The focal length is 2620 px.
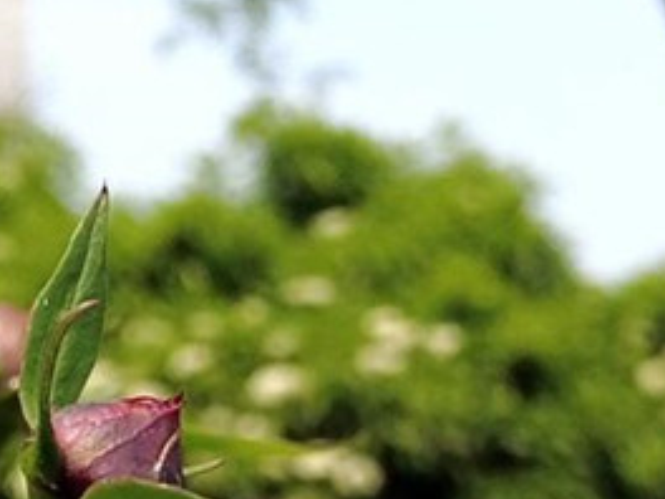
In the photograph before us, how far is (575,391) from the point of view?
6.39 m

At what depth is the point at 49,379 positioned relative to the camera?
248 millimetres

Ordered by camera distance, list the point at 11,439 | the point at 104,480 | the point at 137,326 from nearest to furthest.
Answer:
the point at 104,480
the point at 11,439
the point at 137,326

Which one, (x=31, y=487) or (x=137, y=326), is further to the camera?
(x=137, y=326)

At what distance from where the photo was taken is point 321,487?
5.94 m

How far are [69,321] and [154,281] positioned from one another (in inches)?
248

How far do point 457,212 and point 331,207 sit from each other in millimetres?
437

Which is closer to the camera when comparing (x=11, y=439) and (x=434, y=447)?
(x=11, y=439)

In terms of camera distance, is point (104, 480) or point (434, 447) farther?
point (434, 447)

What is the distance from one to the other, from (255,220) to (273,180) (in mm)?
402

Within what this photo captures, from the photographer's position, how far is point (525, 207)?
6.82 metres

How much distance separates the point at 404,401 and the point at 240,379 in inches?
15.3

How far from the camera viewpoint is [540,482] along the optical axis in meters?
6.21

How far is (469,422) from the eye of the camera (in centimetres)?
620

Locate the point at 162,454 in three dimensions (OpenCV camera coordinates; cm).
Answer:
(-2, 2, 25)

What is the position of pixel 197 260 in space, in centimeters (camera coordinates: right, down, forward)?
(-34, 3, 662)

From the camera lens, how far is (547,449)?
6.24m

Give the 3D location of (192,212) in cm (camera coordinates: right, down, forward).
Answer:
(-35, -9, 658)

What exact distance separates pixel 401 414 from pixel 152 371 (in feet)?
1.95

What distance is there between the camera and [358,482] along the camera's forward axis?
19.4ft

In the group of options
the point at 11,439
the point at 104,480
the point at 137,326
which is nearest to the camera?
the point at 104,480

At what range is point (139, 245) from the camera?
6517 millimetres

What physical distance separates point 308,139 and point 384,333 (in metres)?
0.90
